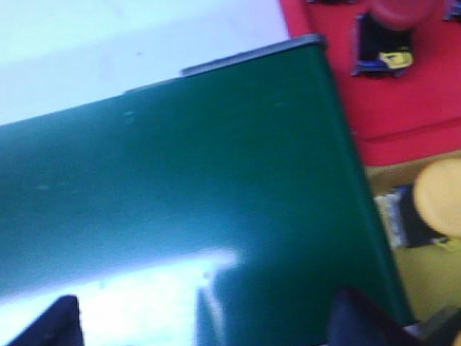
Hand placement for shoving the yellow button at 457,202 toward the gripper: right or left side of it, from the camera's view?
right
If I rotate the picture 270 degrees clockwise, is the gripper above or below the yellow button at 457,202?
below
